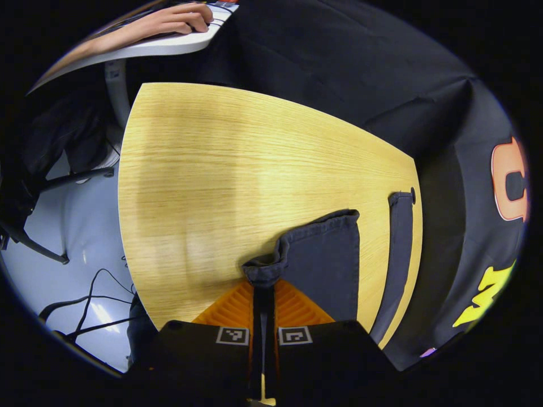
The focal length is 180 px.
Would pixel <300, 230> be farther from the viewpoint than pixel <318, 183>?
No.

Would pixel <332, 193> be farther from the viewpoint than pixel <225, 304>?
Yes.

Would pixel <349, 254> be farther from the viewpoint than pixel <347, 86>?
No.

